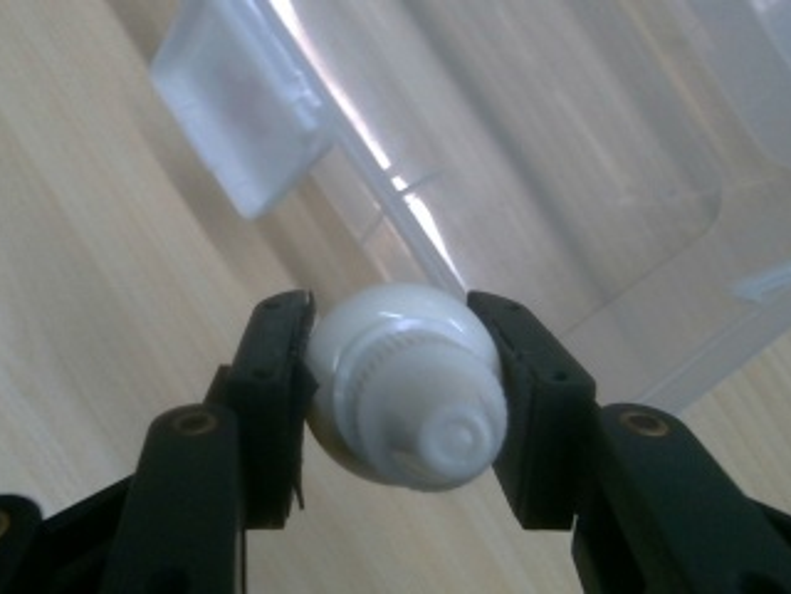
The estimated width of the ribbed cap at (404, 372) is 22 millimetres.
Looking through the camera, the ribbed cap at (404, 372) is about 74 millimetres away.
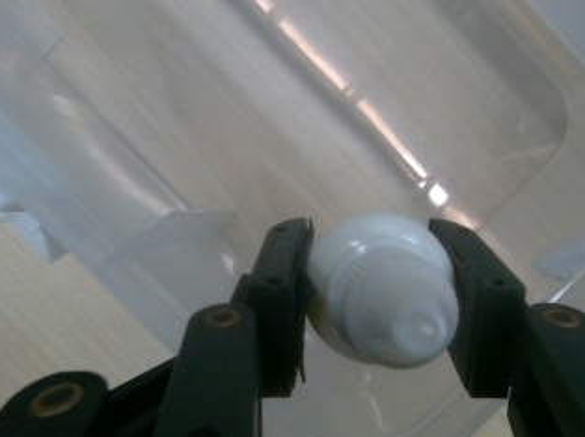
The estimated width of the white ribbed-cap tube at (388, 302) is 27 millimetres.
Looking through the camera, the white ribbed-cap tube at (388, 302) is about 71 millimetres away.
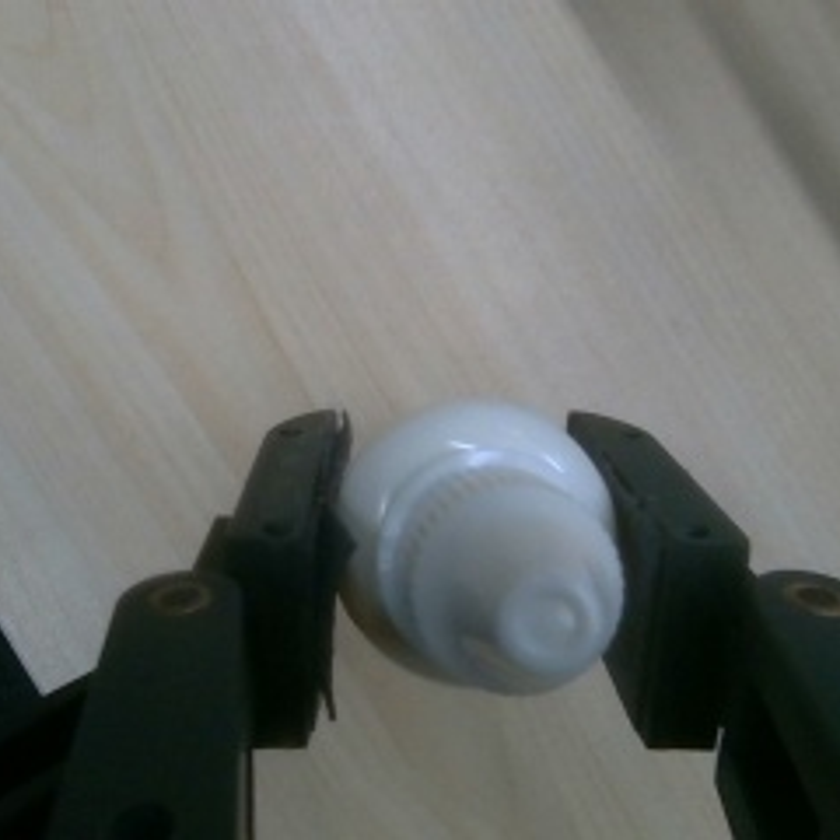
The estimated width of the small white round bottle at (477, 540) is 28 millimetres.
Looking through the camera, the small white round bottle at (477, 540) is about 72 millimetres away.
